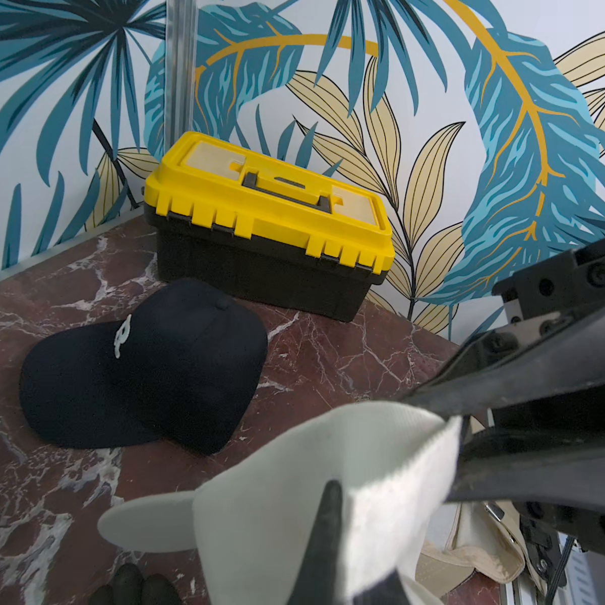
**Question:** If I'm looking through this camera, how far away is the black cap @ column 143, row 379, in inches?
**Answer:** 13.6 in.

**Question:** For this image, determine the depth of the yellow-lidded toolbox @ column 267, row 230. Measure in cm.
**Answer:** 47.4 cm.

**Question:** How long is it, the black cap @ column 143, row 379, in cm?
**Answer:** 24.4 cm.

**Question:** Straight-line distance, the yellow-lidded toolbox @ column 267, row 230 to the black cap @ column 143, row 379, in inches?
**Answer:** 9.2 in.

